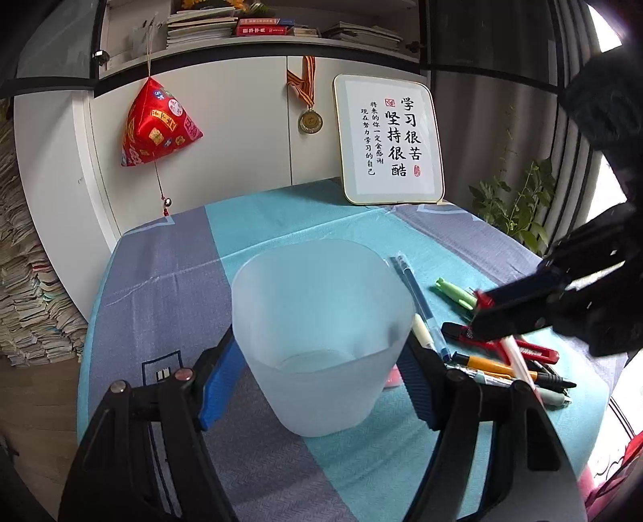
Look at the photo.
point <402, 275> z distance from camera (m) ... 0.247
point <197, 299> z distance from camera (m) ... 0.216
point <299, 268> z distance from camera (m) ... 0.119
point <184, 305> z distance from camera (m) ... 0.209
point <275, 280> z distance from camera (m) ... 0.116
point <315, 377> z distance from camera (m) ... 0.069
